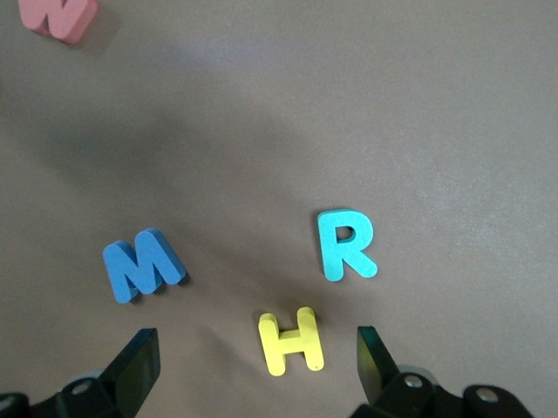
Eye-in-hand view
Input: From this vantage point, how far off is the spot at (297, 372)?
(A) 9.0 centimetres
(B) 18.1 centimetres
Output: (B)
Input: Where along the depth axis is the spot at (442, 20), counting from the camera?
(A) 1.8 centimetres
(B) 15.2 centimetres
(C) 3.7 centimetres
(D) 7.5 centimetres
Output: (B)
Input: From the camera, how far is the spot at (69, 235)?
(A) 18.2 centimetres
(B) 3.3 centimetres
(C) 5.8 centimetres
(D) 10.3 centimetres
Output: (A)
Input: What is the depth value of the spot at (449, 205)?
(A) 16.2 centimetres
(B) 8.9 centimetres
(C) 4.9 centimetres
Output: (A)
